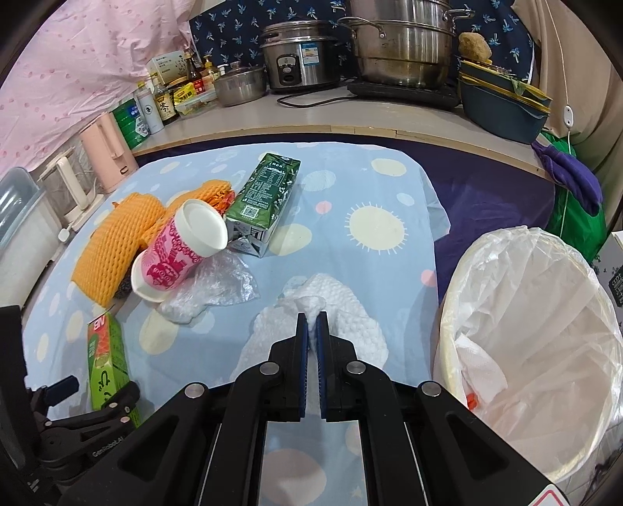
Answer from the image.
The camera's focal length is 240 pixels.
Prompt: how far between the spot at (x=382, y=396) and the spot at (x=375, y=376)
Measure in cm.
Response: The vector from the spot at (x=382, y=396) to the spot at (x=375, y=376) has a length of 1.0 cm.

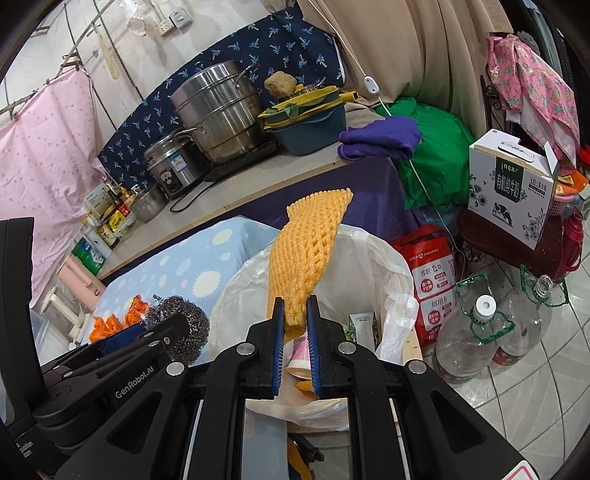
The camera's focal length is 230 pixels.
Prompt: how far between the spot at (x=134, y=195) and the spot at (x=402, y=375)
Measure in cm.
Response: The vector from the spot at (x=134, y=195) to the spot at (x=402, y=375) has a length of 137.7 cm.

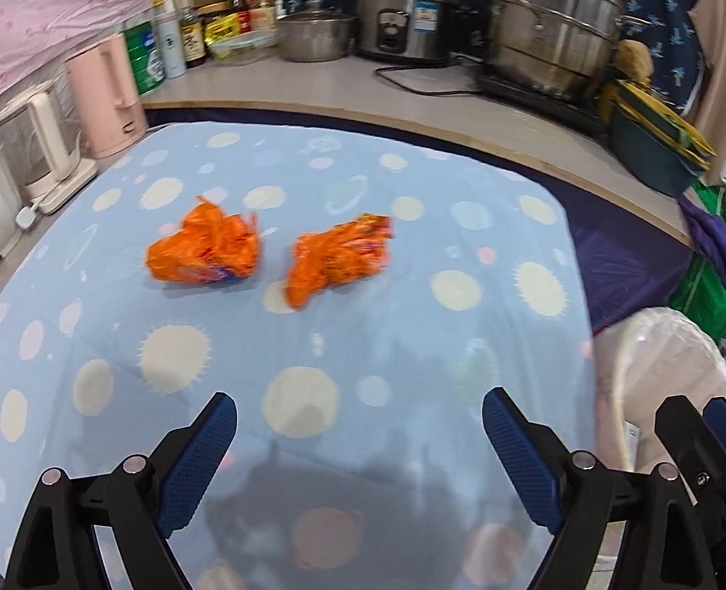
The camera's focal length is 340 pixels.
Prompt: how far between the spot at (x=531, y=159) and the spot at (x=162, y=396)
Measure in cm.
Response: The vector from the spot at (x=531, y=159) to the spot at (x=162, y=396) has a length of 50.7 cm.

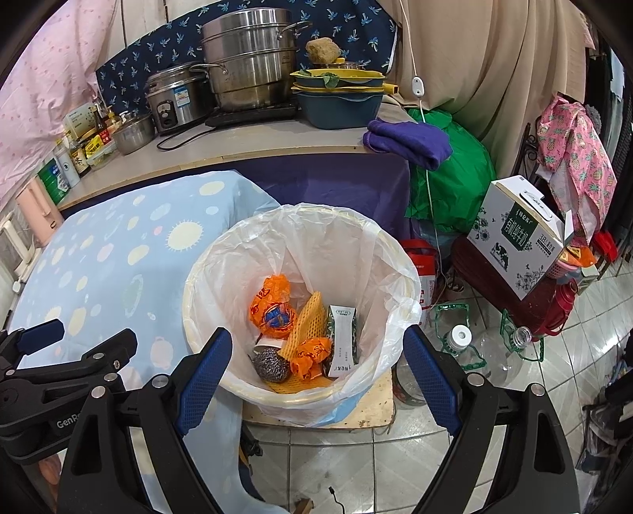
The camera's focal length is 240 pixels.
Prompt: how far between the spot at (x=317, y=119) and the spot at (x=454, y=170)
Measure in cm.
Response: The vector from the spot at (x=317, y=119) to the spot at (x=454, y=170) has a length of 38.7 cm.

